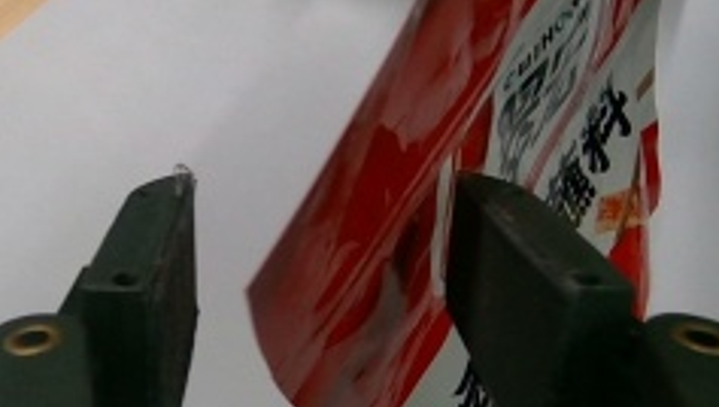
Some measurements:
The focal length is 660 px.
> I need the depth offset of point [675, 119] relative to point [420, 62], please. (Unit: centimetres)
26.2
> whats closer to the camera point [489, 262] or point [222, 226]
point [489, 262]
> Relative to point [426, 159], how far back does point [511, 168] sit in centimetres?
2.9
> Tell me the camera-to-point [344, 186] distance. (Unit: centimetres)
10.1
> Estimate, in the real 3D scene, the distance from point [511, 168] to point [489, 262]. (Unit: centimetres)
5.4
